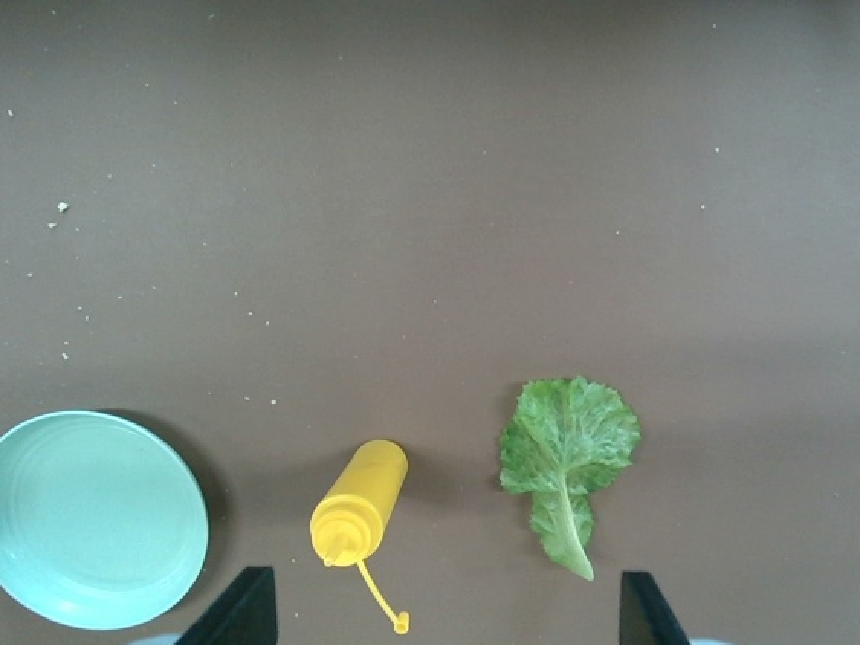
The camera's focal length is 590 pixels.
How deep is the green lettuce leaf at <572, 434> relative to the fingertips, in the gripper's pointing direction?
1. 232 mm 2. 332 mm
2

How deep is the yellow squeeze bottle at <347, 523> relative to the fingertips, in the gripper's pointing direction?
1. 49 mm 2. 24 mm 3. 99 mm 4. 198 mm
4

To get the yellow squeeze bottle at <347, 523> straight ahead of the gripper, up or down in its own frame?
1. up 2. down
2

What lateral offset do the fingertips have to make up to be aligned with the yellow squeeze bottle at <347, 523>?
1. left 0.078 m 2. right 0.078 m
1

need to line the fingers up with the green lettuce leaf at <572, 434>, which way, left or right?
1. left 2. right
2

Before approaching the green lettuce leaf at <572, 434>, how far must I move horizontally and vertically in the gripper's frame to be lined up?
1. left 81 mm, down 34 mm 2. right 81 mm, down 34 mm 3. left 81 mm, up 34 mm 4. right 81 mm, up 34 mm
2

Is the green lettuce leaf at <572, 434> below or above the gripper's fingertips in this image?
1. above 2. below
1

